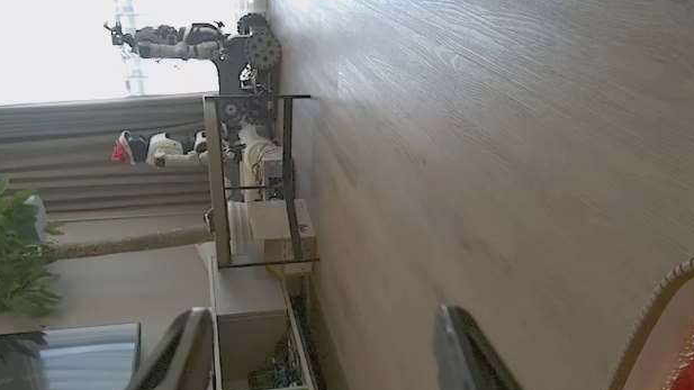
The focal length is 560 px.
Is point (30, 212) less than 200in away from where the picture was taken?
Yes.

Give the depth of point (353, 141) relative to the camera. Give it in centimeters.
179.2

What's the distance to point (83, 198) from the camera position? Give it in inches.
150.3

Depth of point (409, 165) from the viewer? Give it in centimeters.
131.8

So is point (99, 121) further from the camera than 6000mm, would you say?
No.

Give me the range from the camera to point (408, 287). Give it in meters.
1.393

